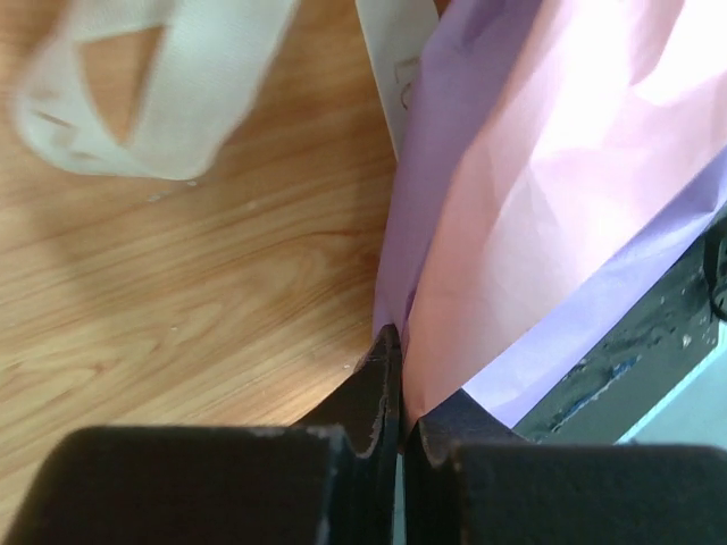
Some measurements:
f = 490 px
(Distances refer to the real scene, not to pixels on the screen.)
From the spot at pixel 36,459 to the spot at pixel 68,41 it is 10.6 centimetres.
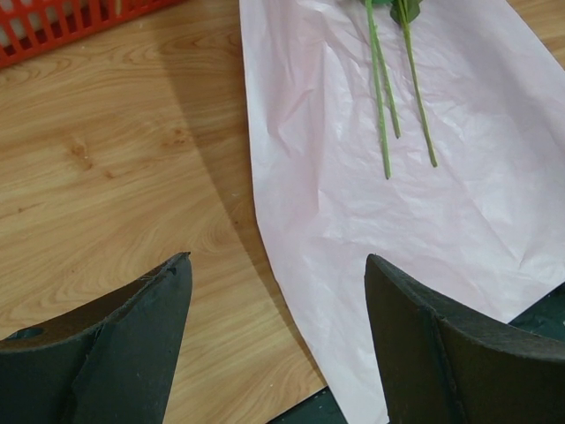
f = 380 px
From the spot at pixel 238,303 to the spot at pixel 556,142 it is 45.2 centimetres.
